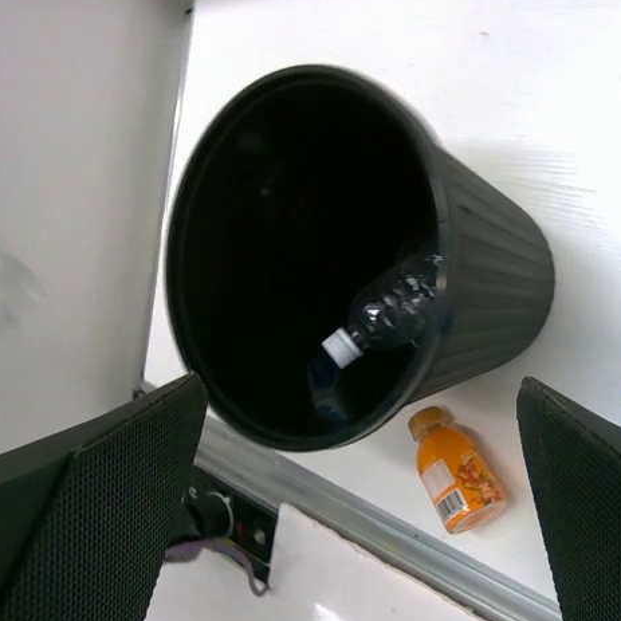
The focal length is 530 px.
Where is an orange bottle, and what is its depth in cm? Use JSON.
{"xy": [464, 490], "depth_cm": 47.9}
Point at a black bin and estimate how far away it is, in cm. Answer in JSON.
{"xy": [315, 180], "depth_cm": 43.8}
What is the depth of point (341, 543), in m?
0.640
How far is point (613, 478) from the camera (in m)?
0.088
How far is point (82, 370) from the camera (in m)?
0.878
